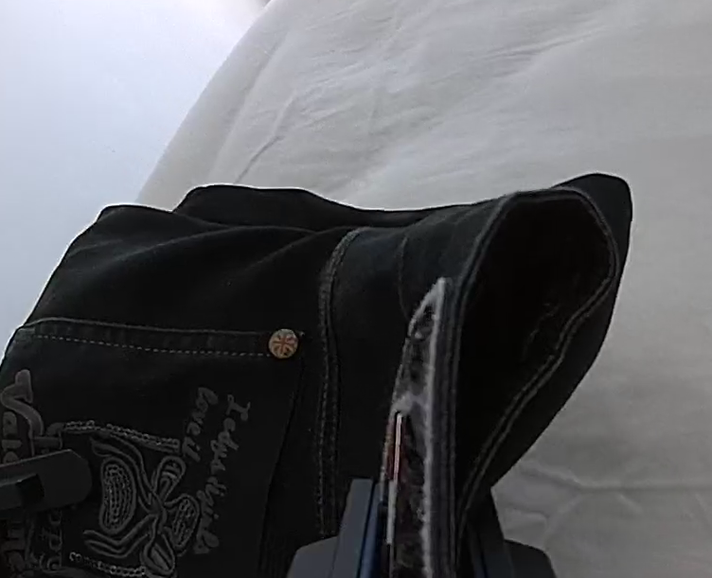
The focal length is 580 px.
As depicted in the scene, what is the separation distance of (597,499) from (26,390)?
0.230 m

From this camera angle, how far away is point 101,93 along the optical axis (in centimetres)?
139.1

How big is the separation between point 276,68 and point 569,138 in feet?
1.164

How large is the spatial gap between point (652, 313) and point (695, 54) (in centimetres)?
22.1

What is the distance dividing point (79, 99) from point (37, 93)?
13.7 centimetres

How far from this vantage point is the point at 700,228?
9.66 inches

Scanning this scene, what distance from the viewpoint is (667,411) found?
0.666 feet

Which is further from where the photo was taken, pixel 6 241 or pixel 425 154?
pixel 6 241

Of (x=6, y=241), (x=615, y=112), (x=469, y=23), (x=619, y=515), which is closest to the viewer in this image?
(x=619, y=515)

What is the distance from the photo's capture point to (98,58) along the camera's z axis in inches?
54.31

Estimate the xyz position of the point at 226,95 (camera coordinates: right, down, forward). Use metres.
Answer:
(-0.140, -0.207, 0.588)

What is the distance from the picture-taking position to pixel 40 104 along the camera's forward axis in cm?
120.7

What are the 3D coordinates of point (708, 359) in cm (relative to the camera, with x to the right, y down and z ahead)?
(14.4, 2.7, 20.6)

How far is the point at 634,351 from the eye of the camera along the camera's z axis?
0.226m

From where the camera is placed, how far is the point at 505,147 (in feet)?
1.137

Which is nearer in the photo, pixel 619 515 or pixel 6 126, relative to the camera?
pixel 619 515

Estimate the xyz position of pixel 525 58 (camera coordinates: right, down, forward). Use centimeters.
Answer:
(12.1, -17.5, 39.9)

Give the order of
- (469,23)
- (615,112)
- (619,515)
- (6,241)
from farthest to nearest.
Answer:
1. (6,241)
2. (469,23)
3. (615,112)
4. (619,515)

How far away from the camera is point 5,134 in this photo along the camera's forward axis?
3.670ft

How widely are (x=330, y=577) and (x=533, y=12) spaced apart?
479 mm

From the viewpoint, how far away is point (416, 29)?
0.504 m

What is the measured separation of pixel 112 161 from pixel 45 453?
1.395m

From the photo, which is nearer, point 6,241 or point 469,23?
point 469,23
